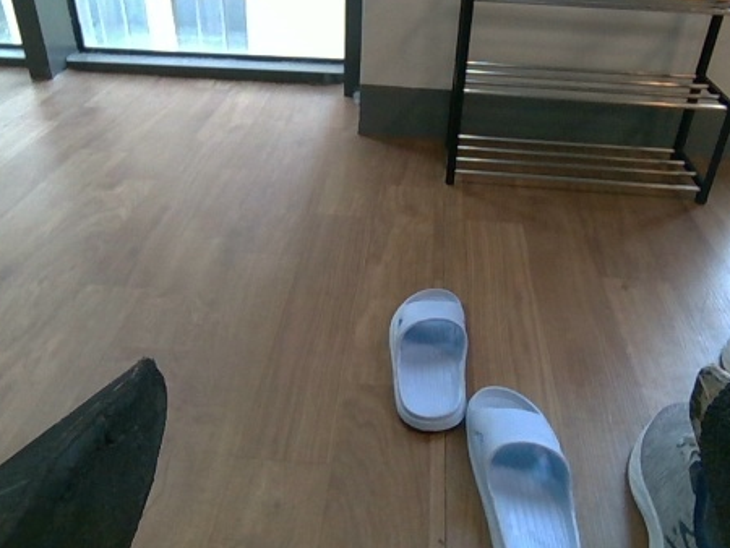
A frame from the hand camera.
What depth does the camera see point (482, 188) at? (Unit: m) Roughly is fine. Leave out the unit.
1.2

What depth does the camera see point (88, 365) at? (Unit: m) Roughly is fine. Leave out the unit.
0.8

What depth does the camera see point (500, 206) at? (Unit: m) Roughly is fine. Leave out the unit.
1.2

